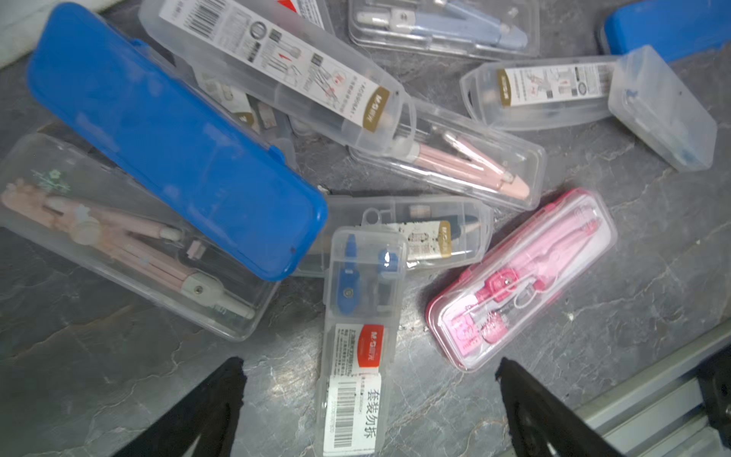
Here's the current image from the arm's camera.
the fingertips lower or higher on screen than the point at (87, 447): Higher.
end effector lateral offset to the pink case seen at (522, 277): Right 10.2 cm.
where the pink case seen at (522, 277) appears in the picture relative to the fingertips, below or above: Above.
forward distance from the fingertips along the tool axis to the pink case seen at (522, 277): 7.8 cm.
